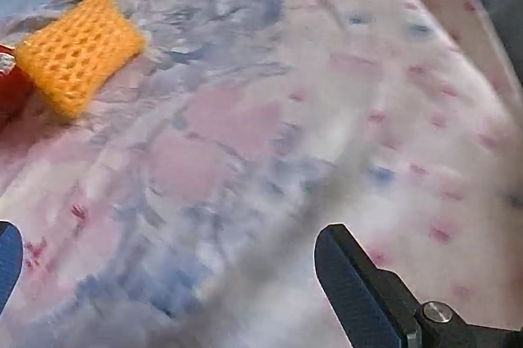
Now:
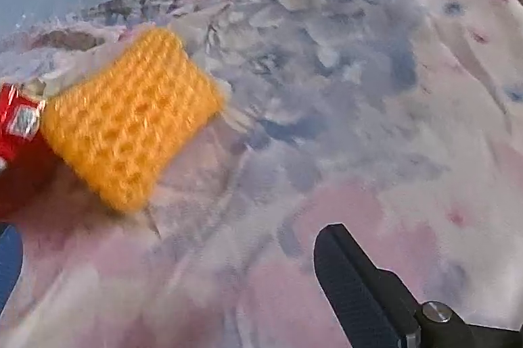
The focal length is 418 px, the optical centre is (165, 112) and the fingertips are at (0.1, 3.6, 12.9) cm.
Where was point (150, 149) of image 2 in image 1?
[87, 67]
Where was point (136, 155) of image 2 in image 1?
[77, 71]
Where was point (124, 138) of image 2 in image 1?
[69, 59]
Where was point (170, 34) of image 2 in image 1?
out of view
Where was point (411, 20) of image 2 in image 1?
out of view
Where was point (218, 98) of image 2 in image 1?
[140, 40]
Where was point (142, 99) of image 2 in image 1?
[83, 35]
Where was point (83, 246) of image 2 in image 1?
[41, 149]
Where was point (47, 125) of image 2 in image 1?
[18, 54]
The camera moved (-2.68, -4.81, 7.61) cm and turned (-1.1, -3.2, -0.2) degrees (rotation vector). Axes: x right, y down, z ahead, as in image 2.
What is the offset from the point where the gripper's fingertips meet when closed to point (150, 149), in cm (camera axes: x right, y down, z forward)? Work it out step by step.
In image 1: (87, 67)
Lens distortion: small
With the camera's turn undone = (87, 67) rotated by (1.1, 3.2, 0.2) degrees = (111, 59)
Disparity in y = 59 - 149 = -90 px
Pixels from centre = 59 - 112 = -53 px
Depth = (focal length * move down - pixels from centre * move ahead) / disparity = (418 * (-4.81) - (-53) * 7.61) / (-90) = (-2010.58 - (-403.33)) / (-90) = -1607.25 / (-90) = 17.9 cm
Right of the camera = (x - centre x) * depth / focal length = (150 - 165) * 17.9 / 418 = -0.6 cm
Down from the camera = (y - centre y) * depth / focal length = (149 - 112) * 17.9 / 418 = 1.6 cm
Offset = (right, down, depth) - fingertips = (-0.6, 1.6, 17.9) - (0.1, 3.6, 12.9) = (-0.7, -2.0, 5.0) cm
Between the fingers? no
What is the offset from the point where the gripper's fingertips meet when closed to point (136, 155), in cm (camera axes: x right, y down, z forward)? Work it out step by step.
In image 1: (77, 71)
Lens distortion: small
With the camera's turn undone = (77, 71) rotated by (1.1, 3.2, 0.2) degrees = (101, 63)
Disparity in y = 63 - 155 = -92 px
Pixels from centre = 63 - 112 = -49 px
Depth = (focal length * move down - pixels from centre * move ahead) / disparity = (418 * (-4.81) - (-49) * 7.61) / (-92) = (-2010.58 - (-372.89)) / (-92) = -1637.69 / (-92) = 17.8 cm
Right of the camera = (x - centre x) * depth / focal length = (136 - 165) * 17.8 / 418 = -1.2 cm
Down from the camera = (y - centre y) * depth / focal length = (155 - 112) * 17.8 / 418 = 1.8 cm
Offset = (right, down, depth) - fingertips = (-1.2, 1.8, 17.8) - (0.1, 3.6, 12.9) = (-1.3, -1.8, 4.9) cm
Between the fingers? no
